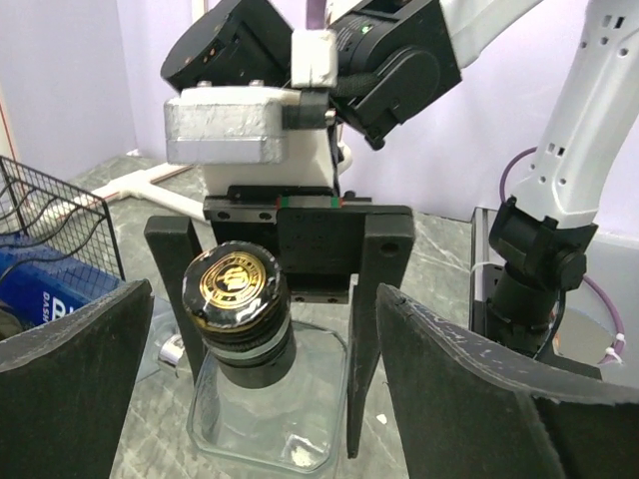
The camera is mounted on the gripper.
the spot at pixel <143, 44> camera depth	80.5 cm
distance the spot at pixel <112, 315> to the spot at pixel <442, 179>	72.5 cm
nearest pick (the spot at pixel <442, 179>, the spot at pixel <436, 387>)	the spot at pixel <436, 387>
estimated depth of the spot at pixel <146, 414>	37.3 cm
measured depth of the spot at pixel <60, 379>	8.5 cm
